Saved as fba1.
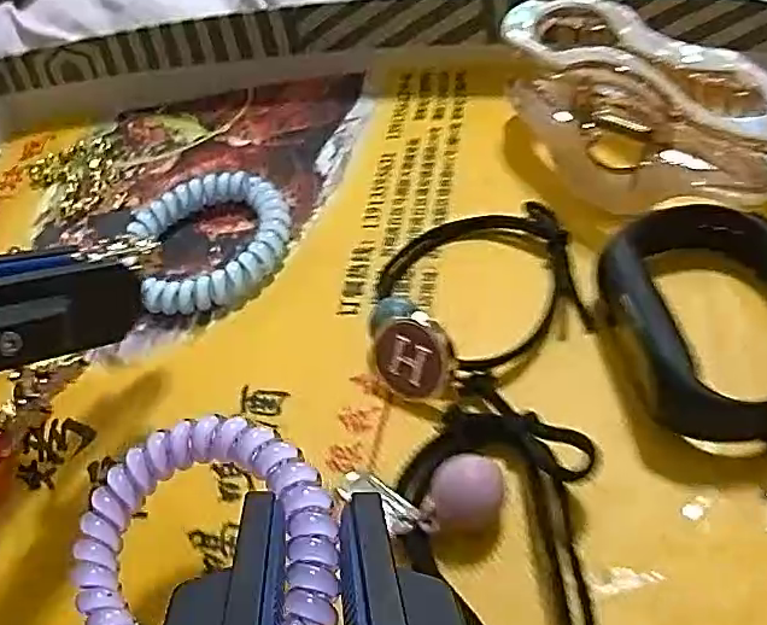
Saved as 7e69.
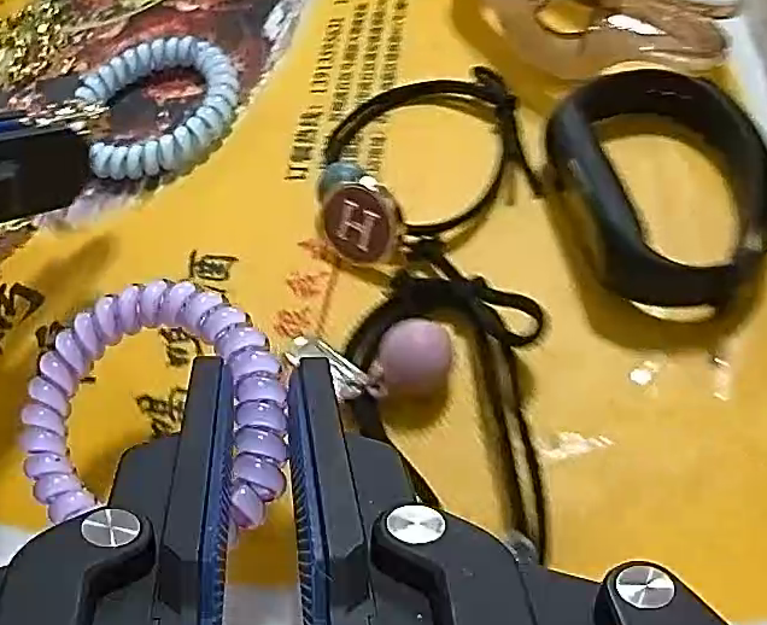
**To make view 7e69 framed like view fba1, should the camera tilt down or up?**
up

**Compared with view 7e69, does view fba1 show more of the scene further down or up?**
up

